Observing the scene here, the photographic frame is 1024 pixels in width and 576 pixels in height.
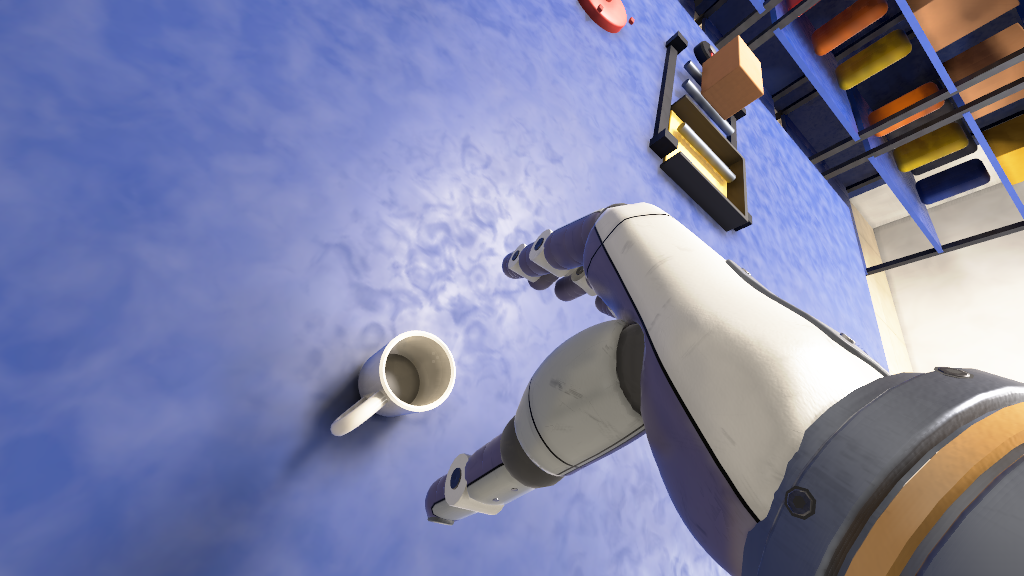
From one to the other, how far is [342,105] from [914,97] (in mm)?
4593

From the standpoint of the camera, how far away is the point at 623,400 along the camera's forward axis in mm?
95

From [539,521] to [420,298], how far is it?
239 millimetres

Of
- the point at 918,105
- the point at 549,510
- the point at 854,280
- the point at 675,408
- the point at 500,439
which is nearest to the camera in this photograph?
the point at 675,408

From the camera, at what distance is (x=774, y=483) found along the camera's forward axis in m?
0.063

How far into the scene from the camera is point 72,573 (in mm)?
225

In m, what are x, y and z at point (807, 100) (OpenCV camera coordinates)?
(2.875, -1.824, 4.071)

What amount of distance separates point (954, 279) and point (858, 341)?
4.802 meters

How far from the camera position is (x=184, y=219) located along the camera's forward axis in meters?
0.310

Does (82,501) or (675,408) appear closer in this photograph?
(675,408)

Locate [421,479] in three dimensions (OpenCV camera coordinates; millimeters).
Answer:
(-75, 158, 346)

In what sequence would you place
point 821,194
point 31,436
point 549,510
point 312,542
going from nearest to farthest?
point 31,436 < point 312,542 < point 549,510 < point 821,194

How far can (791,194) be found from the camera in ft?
3.878

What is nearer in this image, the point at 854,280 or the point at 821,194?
the point at 854,280

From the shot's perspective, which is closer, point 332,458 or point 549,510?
point 332,458

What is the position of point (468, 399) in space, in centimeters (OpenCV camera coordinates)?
(-4.1, 10.5, 39.4)

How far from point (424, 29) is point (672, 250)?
552 mm

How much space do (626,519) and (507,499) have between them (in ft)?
1.280

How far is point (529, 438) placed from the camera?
113 millimetres

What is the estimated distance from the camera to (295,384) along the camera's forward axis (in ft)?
1.037

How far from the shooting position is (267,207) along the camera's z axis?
0.347 metres

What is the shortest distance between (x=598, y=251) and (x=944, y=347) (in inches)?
225.16

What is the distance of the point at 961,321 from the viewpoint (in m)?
4.033
